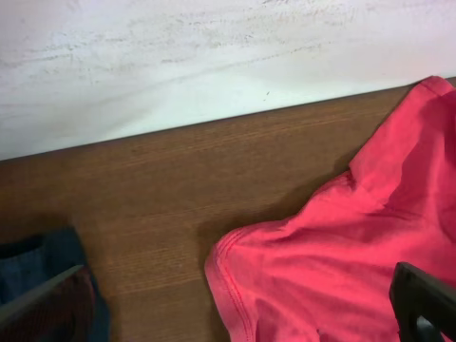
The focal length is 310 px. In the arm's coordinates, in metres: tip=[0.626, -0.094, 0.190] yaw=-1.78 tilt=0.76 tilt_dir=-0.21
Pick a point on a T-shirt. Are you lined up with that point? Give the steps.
T-shirt: pixel (434, 204)
Spot straight below the gripper: (240, 272)
Offset right in the image ≈ 0.182 m
Offset up in the image ≈ 0.062 m
Image right, in the arm's axes = (cos(yaw), sin(yaw)) = (cos(-1.78), sin(-1.78)) = (-0.208, -0.978)
Image up, in the arm's axes = (-sin(yaw), cos(yaw)) = (0.978, -0.208)
Move = offset right * image right + offset up * image up = 0.182 * (-0.208, -0.978) + 0.062 * (0.978, -0.208) = (0.023, -0.191) m
New position = tip + move = (0.626, -0.094) + (0.023, -0.191) = (0.649, -0.285) m
Length of the move = sqrt(0.023^2 + (-0.191)^2) = 0.192 m
Lined up (within 0.02 m)? 0.192 >= 0.02, so no
